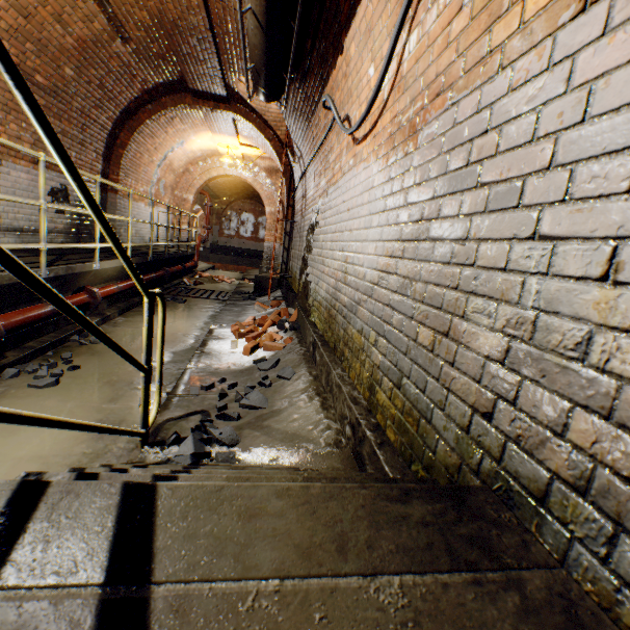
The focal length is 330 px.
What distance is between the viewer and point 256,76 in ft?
13.5

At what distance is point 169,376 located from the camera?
12.4 ft

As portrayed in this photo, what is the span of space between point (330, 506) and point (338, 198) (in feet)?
10.3

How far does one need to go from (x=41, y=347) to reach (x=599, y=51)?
499cm

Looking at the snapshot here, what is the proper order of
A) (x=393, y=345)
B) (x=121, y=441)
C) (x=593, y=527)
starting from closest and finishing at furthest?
1. (x=593, y=527)
2. (x=393, y=345)
3. (x=121, y=441)

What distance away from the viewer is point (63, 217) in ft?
21.2

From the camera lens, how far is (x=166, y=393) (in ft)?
11.0

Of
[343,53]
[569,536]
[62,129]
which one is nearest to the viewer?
[569,536]

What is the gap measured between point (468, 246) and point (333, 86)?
3.28 meters

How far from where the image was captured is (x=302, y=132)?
5864mm

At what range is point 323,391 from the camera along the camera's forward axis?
2778 millimetres

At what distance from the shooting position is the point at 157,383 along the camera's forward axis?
2.55m

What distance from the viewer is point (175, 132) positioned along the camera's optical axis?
9827 millimetres

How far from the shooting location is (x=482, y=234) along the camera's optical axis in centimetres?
114

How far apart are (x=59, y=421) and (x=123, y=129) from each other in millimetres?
8870

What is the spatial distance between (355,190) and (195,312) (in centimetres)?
515

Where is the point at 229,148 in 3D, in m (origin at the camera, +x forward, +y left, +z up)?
(11.59, 3.00, 5.84)

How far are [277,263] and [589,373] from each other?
14.5 meters

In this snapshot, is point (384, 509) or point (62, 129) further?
point (62, 129)

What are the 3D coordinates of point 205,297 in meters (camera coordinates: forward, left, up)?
(8.56, 2.82, 0.45)

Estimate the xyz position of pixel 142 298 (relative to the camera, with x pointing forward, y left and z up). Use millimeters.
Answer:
(7067, 3651, 345)

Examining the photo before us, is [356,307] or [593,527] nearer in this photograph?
[593,527]

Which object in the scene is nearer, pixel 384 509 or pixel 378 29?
pixel 384 509
